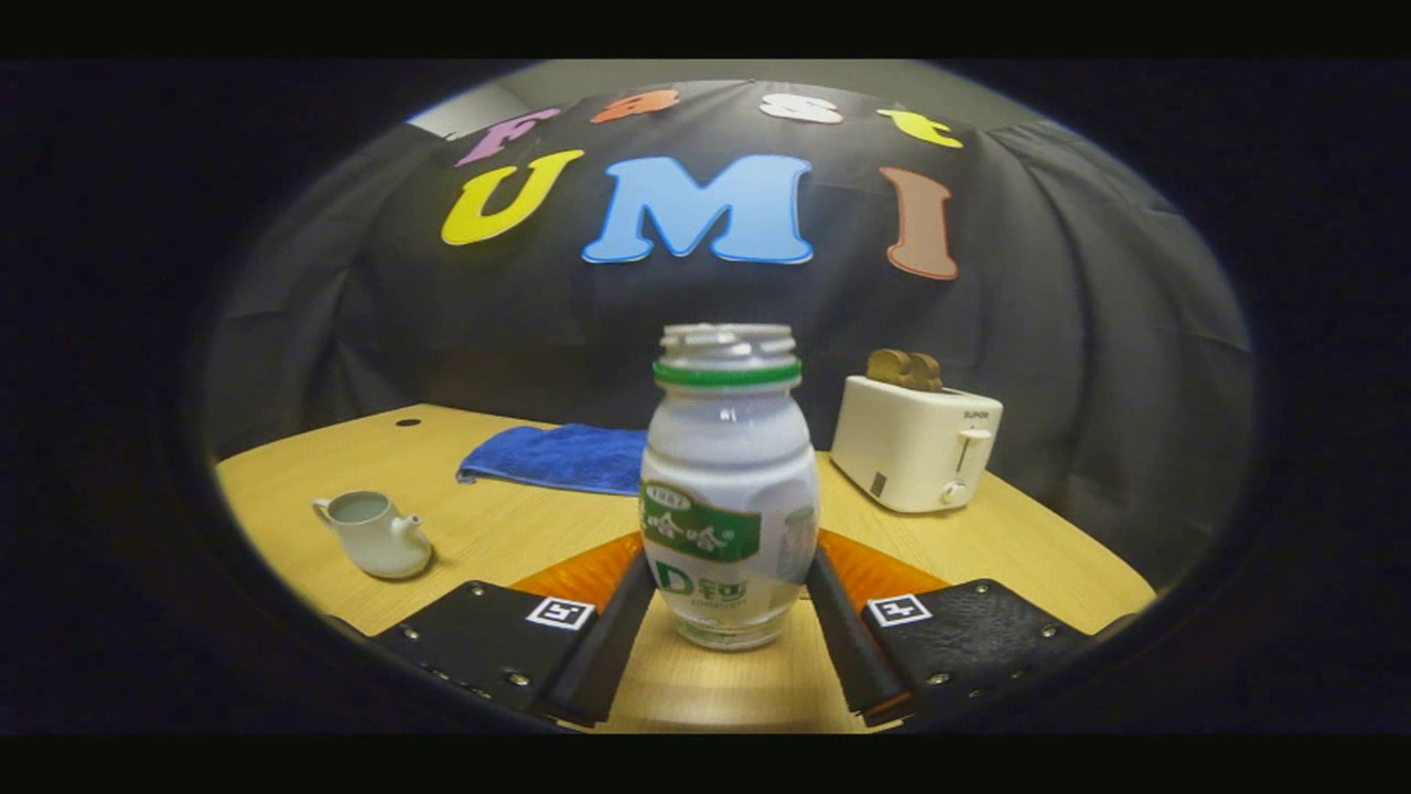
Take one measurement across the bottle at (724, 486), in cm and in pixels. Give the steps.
Actual size ≈ 5.4 cm
Opposite edges: (642, 486), (817, 486)
Size in pixels = 817 − 642 = 175 px
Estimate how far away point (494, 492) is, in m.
0.309
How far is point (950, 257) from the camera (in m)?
0.446
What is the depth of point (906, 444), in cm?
29.7
